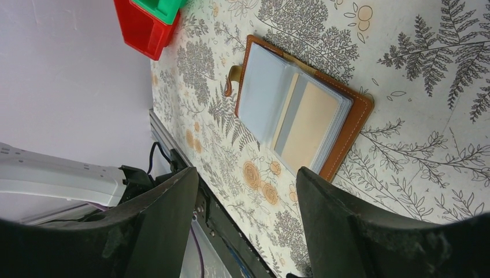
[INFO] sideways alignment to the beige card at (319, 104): right 6.0 cm
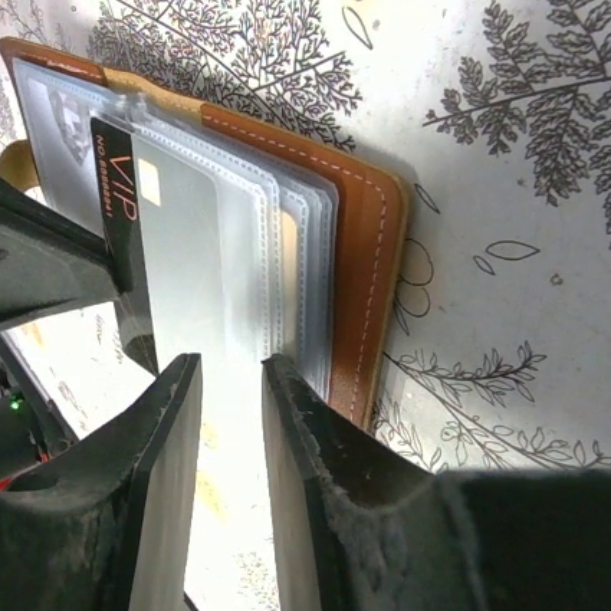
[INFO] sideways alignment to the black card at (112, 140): left 3.2 cm
